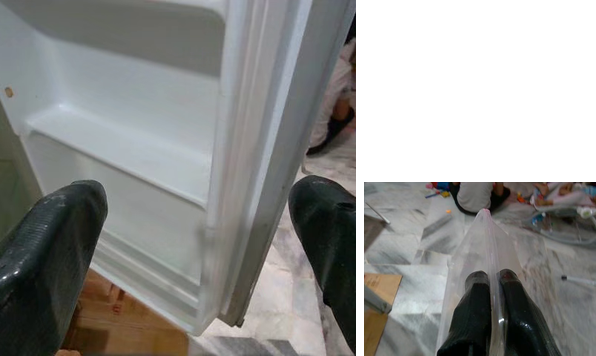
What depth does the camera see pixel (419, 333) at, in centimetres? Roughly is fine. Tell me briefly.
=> Roughly 75 cm from the viewpoint.
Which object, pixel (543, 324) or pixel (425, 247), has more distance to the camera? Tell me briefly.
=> Pixel (425, 247), I'd say.
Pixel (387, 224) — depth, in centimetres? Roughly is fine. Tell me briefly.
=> Pixel (387, 224) sits about 112 cm away.
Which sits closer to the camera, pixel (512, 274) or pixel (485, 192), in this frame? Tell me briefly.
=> Pixel (512, 274), it seems.
